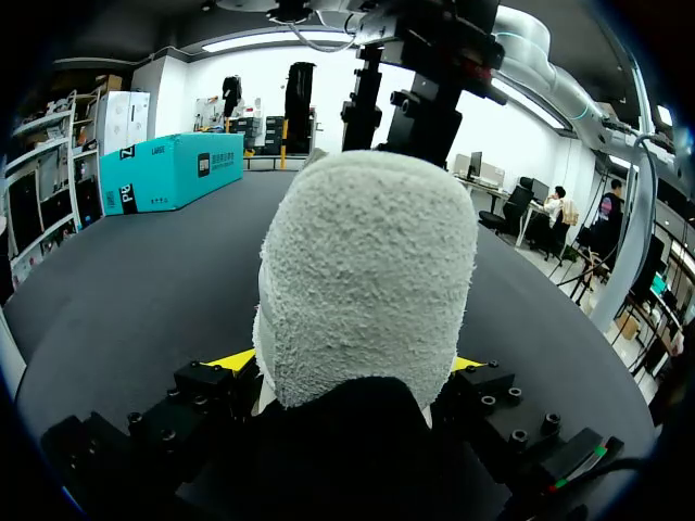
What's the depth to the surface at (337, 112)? about 254.5cm
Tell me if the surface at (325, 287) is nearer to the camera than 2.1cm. no
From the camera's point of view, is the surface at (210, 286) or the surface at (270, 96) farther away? the surface at (270, 96)
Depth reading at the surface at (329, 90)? about 238.7cm
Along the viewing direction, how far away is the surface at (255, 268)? about 21.9cm
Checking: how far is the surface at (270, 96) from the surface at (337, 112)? about 97.0cm
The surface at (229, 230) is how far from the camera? about 29.4cm
